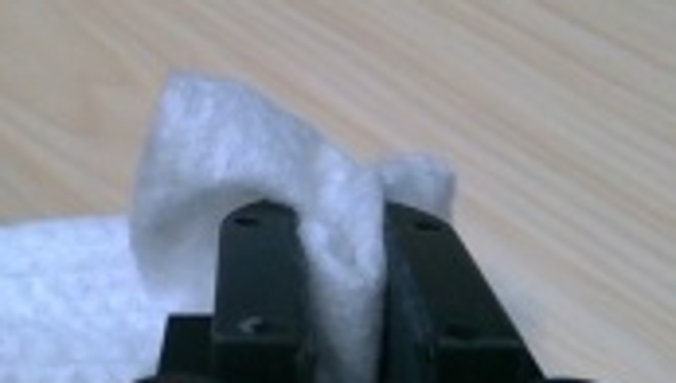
Q: The spot at (295, 197) is less than 17 centimeters from camera, true? Return a boolean.
A: True
Q: Camera-to-crumpled white wipe near (64, 341) range? Roughly is fine.
A: About 10 centimeters
Q: I'm wondering how far the spot at (506, 255) is from the crumpled white wipe near (64, 341). Roughly is fine.
A: About 13 centimeters
